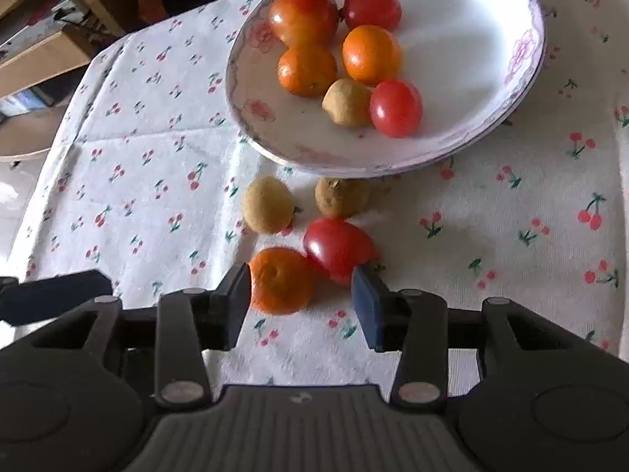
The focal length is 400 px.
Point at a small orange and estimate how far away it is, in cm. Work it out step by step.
Pixel: (281, 280)
Edges: (281, 247), (285, 314)
Apparent span = sqrt((285 - 281)**2 + (314 - 247)**2) = 67 px
Physical span ~ 2.9 cm
Depth = focal length * physical span / apparent span = 400 * 2.9 / 67 = 17.3 cm
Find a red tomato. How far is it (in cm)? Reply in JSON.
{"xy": [337, 248], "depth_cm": 16.7}
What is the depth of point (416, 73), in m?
0.207
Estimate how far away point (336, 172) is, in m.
0.168
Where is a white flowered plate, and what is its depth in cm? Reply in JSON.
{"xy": [521, 59], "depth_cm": 16.3}
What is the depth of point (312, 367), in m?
0.167
